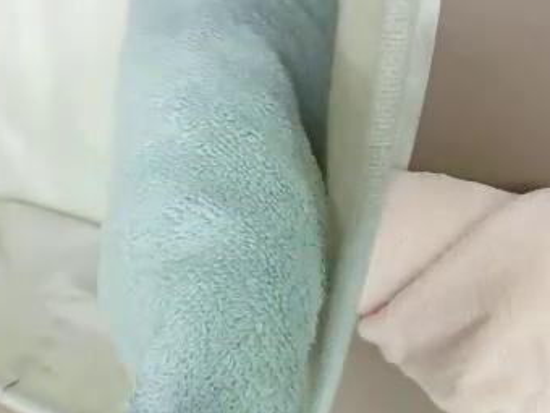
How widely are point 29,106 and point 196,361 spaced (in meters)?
0.250

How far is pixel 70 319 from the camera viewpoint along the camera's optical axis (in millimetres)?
271

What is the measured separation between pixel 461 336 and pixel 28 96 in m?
0.253

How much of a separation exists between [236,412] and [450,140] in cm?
20.4

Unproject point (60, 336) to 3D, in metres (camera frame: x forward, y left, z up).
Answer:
(0.262, 0.102, -0.062)

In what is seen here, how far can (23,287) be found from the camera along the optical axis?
0.929 ft

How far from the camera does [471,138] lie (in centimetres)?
26.7

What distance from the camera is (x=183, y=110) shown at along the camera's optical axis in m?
0.140

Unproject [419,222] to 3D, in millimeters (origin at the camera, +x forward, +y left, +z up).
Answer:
(225, -57, -6)

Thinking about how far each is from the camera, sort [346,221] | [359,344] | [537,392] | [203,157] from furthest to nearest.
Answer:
[359,344] → [537,392] → [346,221] → [203,157]

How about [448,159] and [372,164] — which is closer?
[372,164]

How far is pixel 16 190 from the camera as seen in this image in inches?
13.09

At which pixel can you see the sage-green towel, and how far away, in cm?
(224, 250), 12.0 cm

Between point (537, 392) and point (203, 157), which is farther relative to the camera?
point (537, 392)

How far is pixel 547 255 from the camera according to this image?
214mm

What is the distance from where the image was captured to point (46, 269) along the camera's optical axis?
295mm

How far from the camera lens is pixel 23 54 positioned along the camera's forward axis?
0.962 ft

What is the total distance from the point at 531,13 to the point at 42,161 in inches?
10.60
